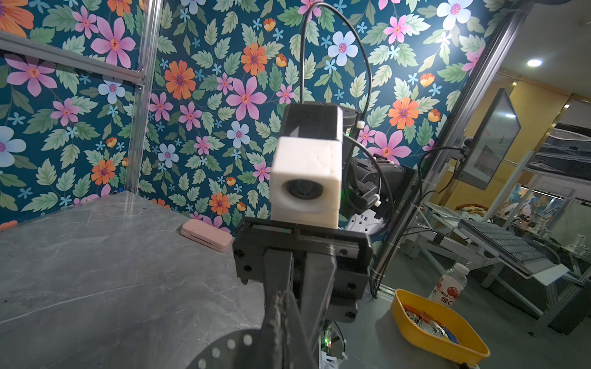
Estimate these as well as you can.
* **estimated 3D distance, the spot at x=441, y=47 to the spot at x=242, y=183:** 0.738 m
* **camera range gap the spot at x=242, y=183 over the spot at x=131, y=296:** 0.340 m
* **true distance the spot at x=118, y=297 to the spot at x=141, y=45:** 0.722 m
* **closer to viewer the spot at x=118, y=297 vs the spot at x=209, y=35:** the spot at x=118, y=297
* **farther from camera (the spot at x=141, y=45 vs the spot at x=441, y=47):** the spot at x=141, y=45
